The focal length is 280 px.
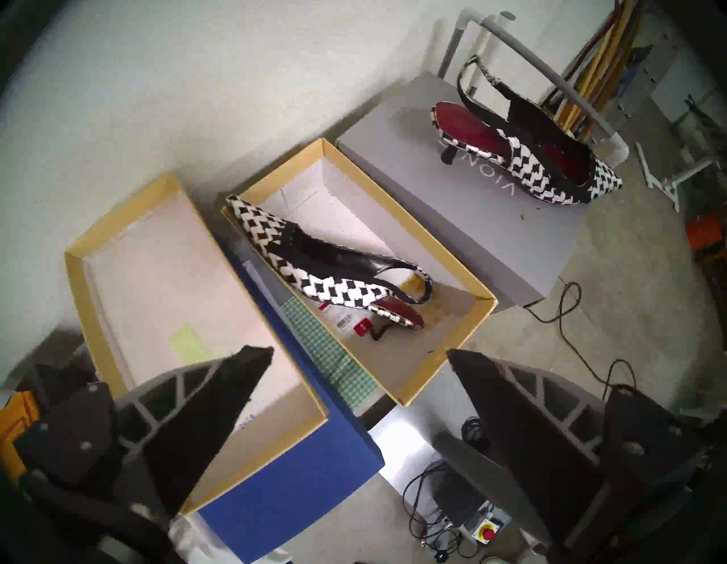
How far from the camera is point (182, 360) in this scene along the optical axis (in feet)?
0.786

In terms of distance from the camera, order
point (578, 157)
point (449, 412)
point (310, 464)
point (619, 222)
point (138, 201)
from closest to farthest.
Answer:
1. point (310, 464)
2. point (138, 201)
3. point (578, 157)
4. point (449, 412)
5. point (619, 222)

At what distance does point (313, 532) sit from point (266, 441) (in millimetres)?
1160

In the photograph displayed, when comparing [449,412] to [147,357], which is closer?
[147,357]

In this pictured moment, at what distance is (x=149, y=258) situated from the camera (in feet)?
0.864

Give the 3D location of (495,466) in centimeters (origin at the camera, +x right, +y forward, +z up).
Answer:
(38.8, 71.9, -53.7)

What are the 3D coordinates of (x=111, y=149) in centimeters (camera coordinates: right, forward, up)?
(-21.6, 19.4, 11.3)

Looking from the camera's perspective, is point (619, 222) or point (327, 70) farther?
point (619, 222)

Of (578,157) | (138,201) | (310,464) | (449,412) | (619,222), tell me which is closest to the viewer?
(310,464)

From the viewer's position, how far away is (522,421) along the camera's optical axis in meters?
0.069

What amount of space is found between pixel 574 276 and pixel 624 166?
4.089 ft

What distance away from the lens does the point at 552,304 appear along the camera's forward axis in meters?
1.377

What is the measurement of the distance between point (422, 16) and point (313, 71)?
175 mm

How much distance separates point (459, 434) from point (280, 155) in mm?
1198

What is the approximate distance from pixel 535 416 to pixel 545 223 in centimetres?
28.3

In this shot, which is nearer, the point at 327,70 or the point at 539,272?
the point at 539,272

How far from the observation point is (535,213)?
28.4cm

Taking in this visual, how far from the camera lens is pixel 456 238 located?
0.288 m

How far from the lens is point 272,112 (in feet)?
0.982

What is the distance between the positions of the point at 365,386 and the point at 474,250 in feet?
0.680

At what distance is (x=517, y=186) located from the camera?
0.293 metres

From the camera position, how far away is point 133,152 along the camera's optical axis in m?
0.215

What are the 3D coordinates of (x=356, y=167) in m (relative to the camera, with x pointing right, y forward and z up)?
(-0.005, 0.307, 0.128)
